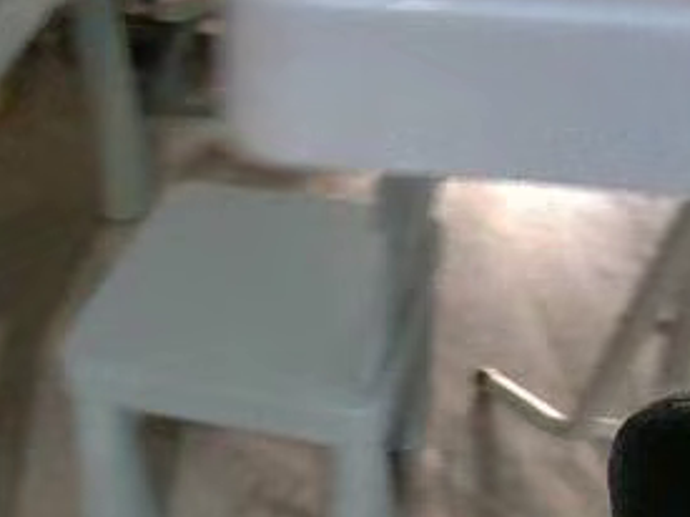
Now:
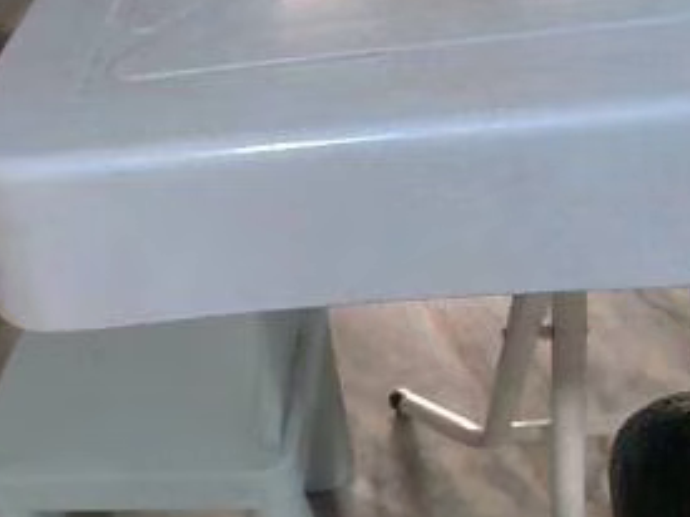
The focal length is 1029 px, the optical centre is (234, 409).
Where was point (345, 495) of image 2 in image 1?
[414, 459]
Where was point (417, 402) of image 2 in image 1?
[502, 384]
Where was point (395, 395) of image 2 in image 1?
[480, 374]
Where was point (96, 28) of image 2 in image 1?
out of view
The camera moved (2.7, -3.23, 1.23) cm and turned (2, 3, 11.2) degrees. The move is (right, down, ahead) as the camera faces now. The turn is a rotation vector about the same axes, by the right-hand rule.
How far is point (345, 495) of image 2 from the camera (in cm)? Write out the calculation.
In image 1: (414, 459)
Lens distortion: small
Without the rotation = (414, 459) rotated by (-2, -3, -11.2) degrees = (369, 464)
Disparity in y = 464 - 495 = -31 px
Pixels from centre = 464 - 409 = 55 px
Depth = (focal length * move down - pixels from centre * move ahead) / disparity = (1029 * (-3.23) - 55 * 1.23) / (-31) = (-3323.67 - 67.65) / (-31) = -3391.32 / (-31) = 109.4 cm
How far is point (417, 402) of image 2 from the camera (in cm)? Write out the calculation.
In image 1: (502, 384)
Lens distortion: small
Without the rotation = (502, 384) rotated by (-2, -3, -11.2) degrees = (439, 374)
Disparity in y = 374 - 402 = -28 px
Pixels from centre = 374 - 409 = -35 px
Depth = (focal length * move down - pixels from centre * move ahead) / disparity = (1029 * (-3.23) - (-35) * 1.23) / (-28) = (-3323.67 - (-43.05)) / (-28) = -3280.62 / (-28) = 117.2 cm
